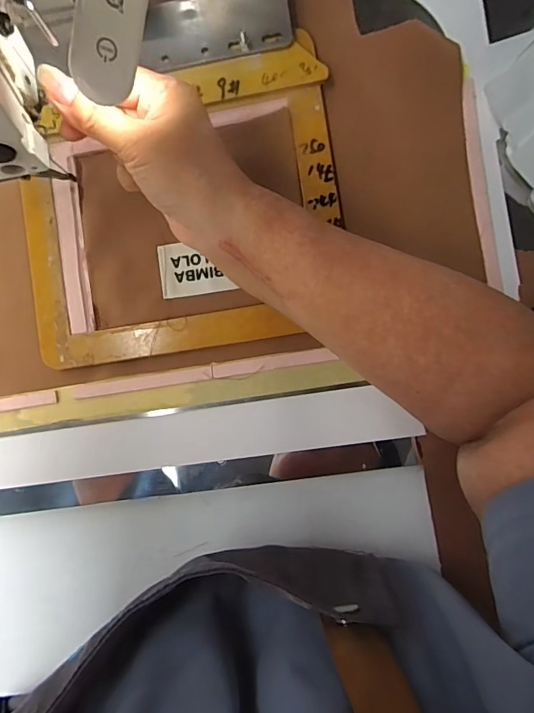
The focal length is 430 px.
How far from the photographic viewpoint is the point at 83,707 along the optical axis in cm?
20.6

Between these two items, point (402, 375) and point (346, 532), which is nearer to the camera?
point (402, 375)

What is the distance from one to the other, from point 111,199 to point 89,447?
203 millimetres

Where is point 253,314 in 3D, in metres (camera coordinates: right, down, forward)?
(-0.010, -0.031, 0.319)

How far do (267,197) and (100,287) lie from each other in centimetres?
15.8

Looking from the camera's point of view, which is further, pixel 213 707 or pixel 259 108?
pixel 259 108

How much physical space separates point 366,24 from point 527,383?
11.33 inches

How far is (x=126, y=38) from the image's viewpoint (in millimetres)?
203

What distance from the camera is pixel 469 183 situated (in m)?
0.32

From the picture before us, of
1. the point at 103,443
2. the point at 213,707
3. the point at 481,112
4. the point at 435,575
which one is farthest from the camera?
the point at 103,443

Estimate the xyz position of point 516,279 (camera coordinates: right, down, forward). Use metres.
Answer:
(0.177, -0.055, 0.306)

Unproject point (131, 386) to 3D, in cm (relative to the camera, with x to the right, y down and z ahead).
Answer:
(-10.4, 2.3, 33.0)

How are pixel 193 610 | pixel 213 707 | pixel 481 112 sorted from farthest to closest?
pixel 481 112, pixel 193 610, pixel 213 707

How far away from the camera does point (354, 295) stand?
0.788ft

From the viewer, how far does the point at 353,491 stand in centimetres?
33.3

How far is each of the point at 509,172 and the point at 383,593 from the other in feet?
0.98

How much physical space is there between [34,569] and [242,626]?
21.1 cm

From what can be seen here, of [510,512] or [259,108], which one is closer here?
[510,512]

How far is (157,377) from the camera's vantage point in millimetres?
328

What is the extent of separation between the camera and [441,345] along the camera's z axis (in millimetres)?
234

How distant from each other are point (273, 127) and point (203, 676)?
0.35m

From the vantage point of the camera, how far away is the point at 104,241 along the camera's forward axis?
334 mm

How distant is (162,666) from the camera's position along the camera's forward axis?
0.704 ft
